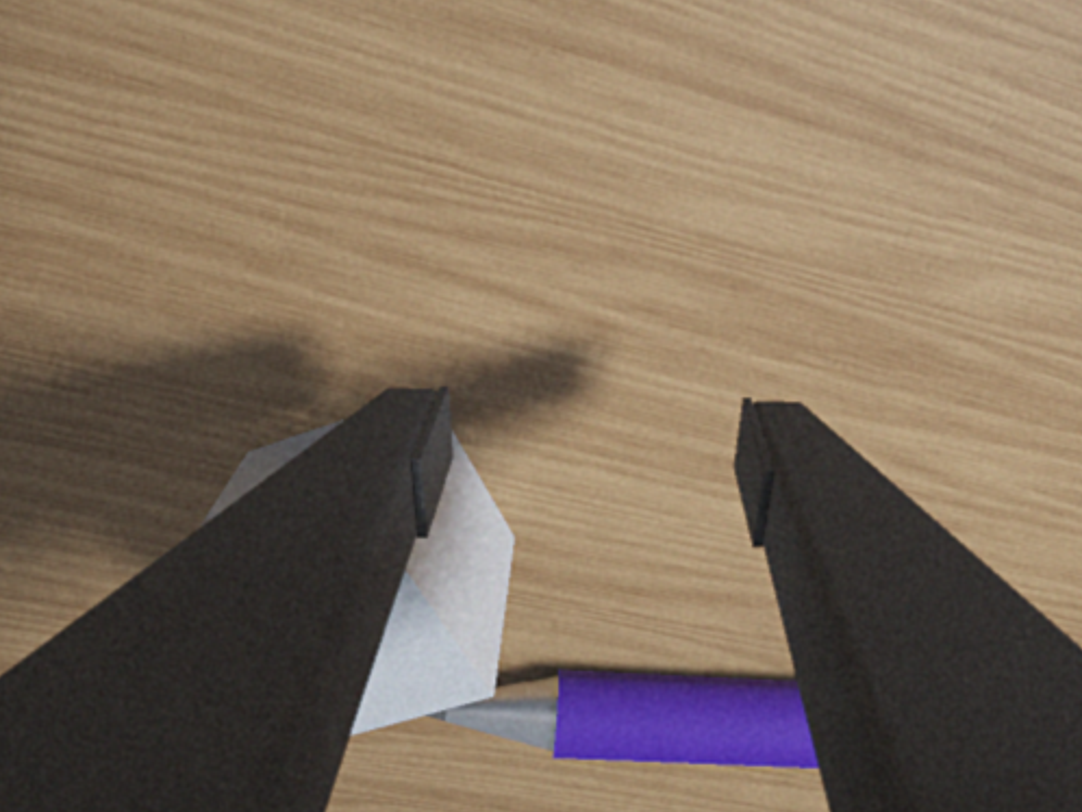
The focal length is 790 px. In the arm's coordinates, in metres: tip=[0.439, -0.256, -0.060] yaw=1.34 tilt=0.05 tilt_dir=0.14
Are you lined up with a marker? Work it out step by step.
Marker: pixel (648, 719)
Going straight down, the gripper lands at: (595, 320)
Offset right in the image ≈ 0.013 m
Offset up in the image ≈ -0.083 m
Image right, in the arm's axes = (cos(yaw), sin(yaw)) = (cos(1.34), sin(1.34)) = (0.229, 0.973)
Image up, in the arm's axes = (-sin(yaw), cos(yaw)) = (-0.973, 0.229)
Move = offset right × image right + offset up × image up = 0.013 × (0.229, 0.973) + (-0.083) × (-0.973, 0.229) = (0.084, -0.006) m
New position = tip + move = (0.439, -0.256) + (0.084, -0.006) = (0.523, -0.262) m
Distance to move = √(0.084² + (-0.006)²) = 0.084 m
Lined up (within 0.02 m)? 0.084 ≥ 0.02, so no
